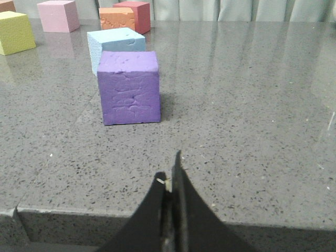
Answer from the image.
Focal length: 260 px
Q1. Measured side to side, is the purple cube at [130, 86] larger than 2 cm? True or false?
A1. true

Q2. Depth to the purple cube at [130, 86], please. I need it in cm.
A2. I'd estimate 25.0 cm.

